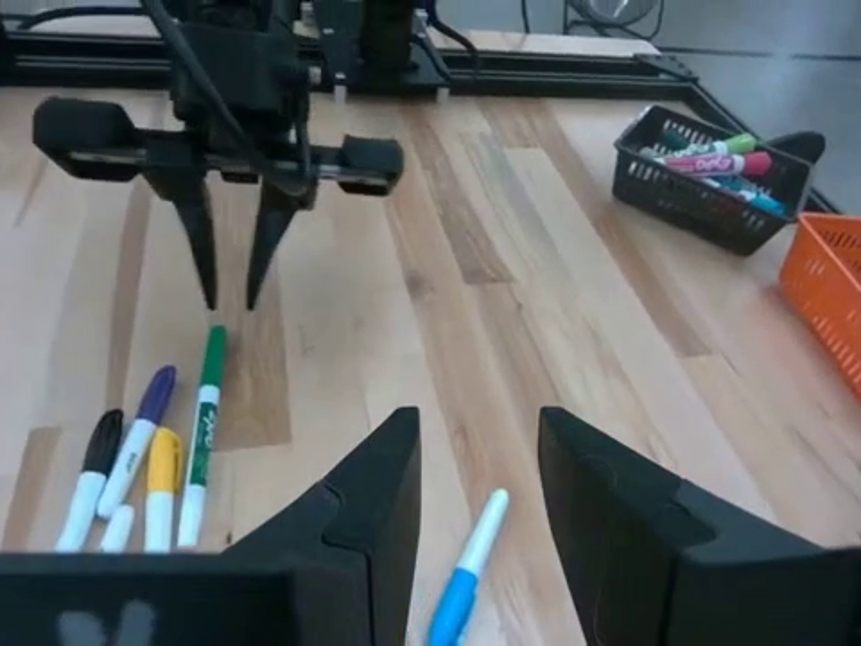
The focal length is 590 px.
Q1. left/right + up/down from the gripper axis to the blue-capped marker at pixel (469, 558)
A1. 0.4 inches to the right, 5.8 inches down.

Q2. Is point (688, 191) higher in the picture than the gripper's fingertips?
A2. Yes.

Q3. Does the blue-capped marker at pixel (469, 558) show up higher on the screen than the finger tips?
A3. No.

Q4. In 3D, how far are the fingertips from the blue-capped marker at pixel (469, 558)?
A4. About 7.6 inches.

